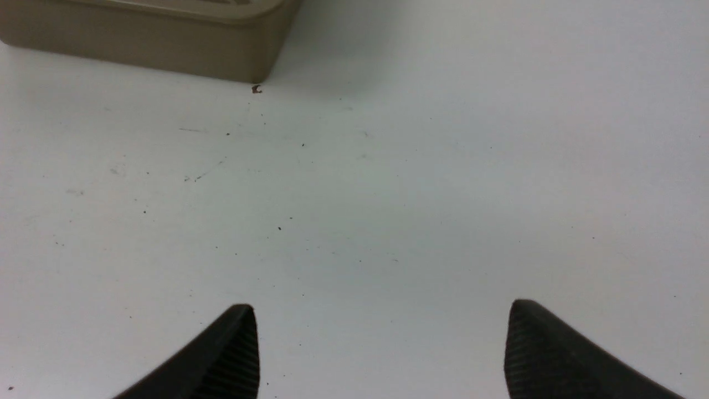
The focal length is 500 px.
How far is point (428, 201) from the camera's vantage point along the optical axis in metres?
0.365

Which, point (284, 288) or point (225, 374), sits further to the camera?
point (284, 288)

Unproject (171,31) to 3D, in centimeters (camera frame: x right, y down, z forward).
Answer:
(-14.9, -13.6, 38.8)

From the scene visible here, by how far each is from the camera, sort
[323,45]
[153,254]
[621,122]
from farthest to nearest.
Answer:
[323,45]
[621,122]
[153,254]

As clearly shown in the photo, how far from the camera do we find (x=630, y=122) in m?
0.409

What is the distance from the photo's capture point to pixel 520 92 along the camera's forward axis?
429 millimetres

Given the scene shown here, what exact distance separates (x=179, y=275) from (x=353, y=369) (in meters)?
0.130

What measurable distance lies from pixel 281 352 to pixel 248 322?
0.205 metres

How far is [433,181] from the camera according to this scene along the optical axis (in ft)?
1.231

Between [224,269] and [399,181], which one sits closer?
[224,269]

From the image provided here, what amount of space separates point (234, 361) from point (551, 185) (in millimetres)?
323

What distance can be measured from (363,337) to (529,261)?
124mm

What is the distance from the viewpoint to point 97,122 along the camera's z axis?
40.6 cm

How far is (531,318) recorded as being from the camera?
104mm

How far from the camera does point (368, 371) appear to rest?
29.8cm

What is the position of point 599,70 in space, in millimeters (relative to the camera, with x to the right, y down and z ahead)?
(205, -121, 444)

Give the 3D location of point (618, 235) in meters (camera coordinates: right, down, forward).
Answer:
(0.176, 0.019, 0.350)

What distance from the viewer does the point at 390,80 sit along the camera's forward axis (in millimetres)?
436

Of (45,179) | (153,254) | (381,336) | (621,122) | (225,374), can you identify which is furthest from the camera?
(621,122)

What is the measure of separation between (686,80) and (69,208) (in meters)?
0.507

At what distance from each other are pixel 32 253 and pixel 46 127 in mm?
118

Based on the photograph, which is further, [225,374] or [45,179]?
[45,179]

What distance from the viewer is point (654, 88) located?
0.431 m
